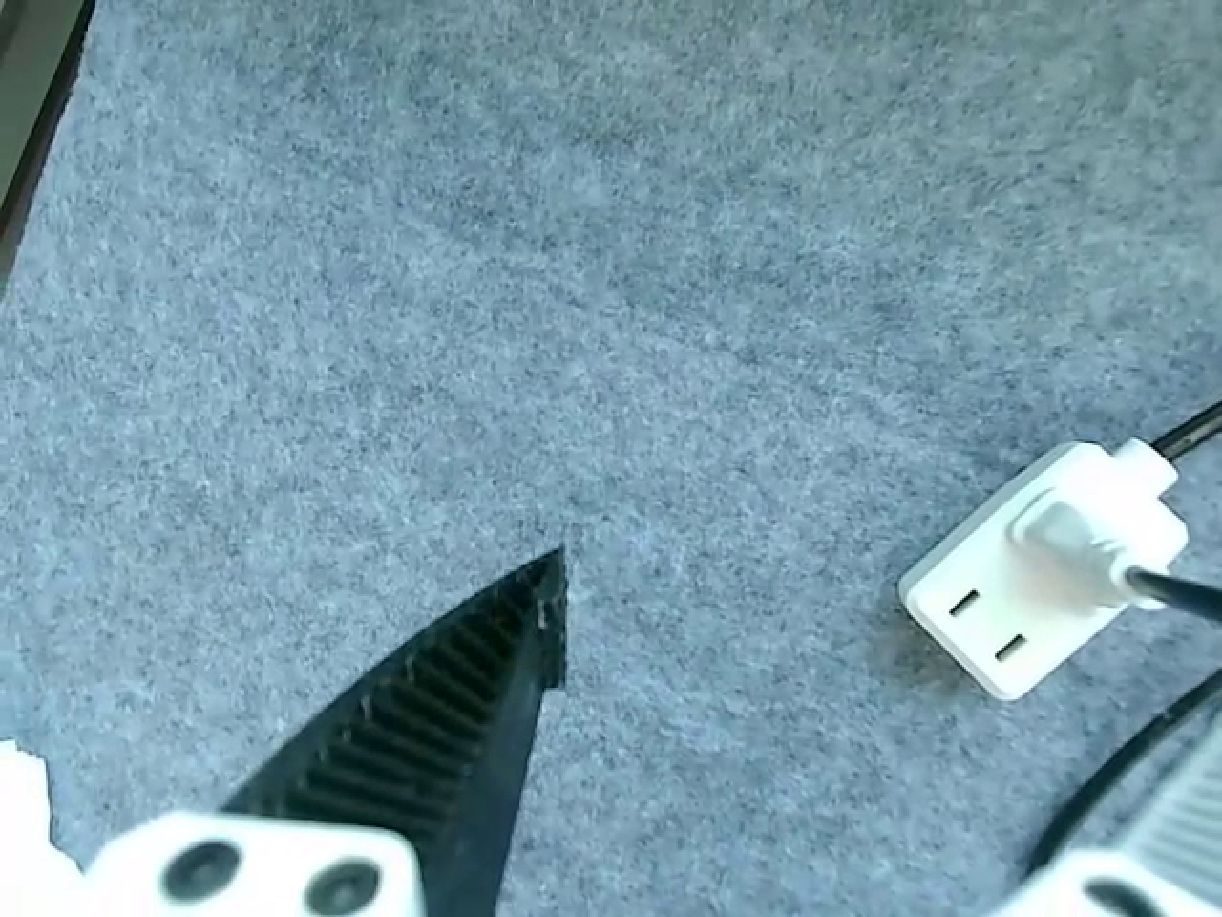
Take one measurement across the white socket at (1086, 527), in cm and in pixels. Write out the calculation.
Actual span ≈ 5.6 cm
Endpoints: (949, 650), (1163, 459)
Span in pixels = sqrt((1163 - 949)^2 + (650 - 459)^2) = 287 px
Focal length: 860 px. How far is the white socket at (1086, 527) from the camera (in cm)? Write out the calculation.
Depth = focal length * actual span / span in pixels = 860 * 5.6 / 287 = 16.8 cm
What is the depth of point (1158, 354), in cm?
17.9
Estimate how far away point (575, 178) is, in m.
0.213
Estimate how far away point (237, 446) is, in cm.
23.7
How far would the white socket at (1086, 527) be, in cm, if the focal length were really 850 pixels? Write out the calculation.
Depth = focal length * actual span / span in pixels = 850 * 5.6 / 287 = 16.6 cm
